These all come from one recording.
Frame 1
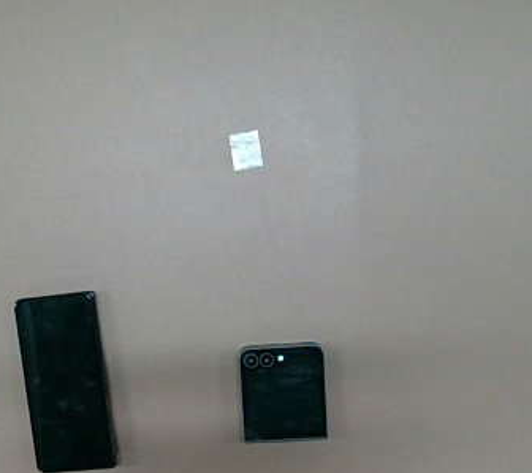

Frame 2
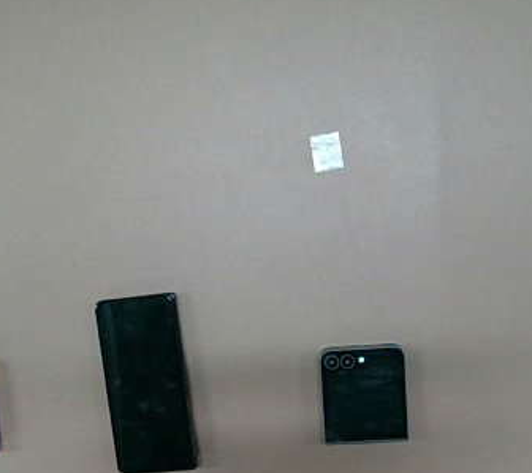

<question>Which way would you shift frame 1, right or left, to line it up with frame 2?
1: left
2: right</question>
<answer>2</answer>
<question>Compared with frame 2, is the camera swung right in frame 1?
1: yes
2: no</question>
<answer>1</answer>
